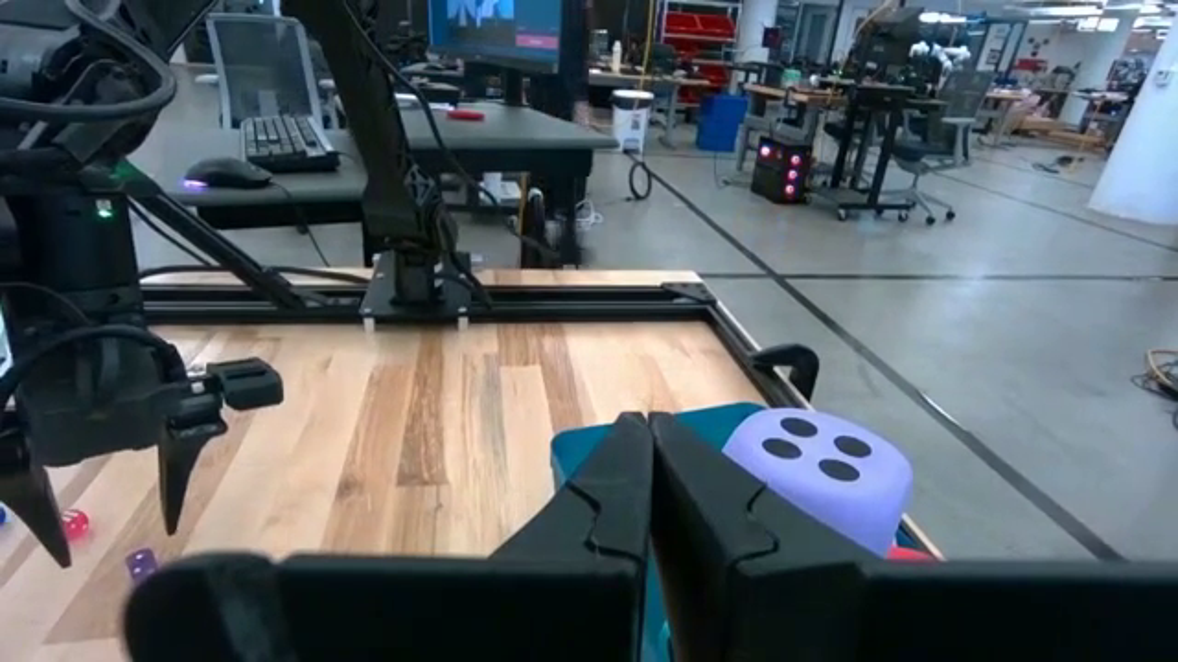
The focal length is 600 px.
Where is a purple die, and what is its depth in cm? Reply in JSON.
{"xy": [823, 462], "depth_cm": 26.8}
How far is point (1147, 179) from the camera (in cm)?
446.4
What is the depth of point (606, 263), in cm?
334.2
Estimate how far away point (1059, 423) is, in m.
2.212
